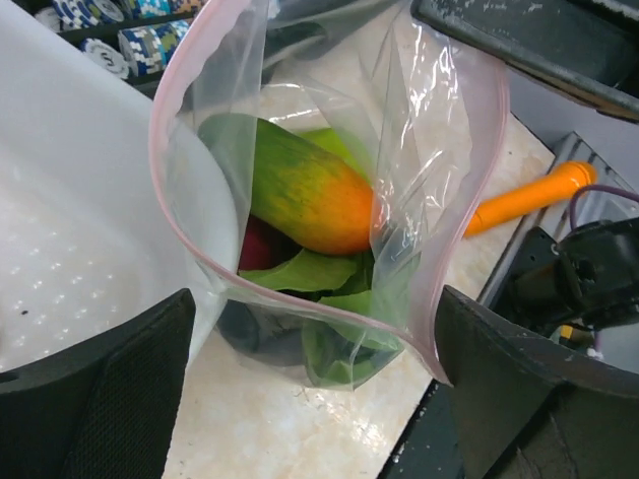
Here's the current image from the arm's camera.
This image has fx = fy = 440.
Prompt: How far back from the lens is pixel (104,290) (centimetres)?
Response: roughly 32.6 centimetres

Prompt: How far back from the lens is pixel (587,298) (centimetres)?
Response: roughly 36.2 centimetres

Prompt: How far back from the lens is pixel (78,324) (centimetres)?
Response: roughly 31.1 centimetres

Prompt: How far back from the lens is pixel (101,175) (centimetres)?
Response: roughly 29.7 centimetres

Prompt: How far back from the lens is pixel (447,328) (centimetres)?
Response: roughly 13.1 centimetres

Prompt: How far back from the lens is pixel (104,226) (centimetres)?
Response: roughly 34.1 centimetres

